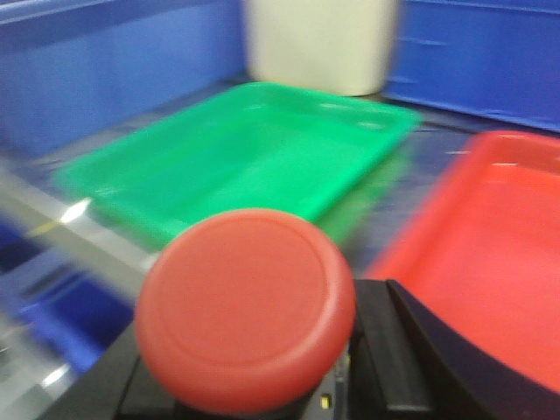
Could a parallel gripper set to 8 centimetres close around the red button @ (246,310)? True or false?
True

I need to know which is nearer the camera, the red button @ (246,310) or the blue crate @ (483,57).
The red button

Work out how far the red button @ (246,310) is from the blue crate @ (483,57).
About 55.2 centimetres

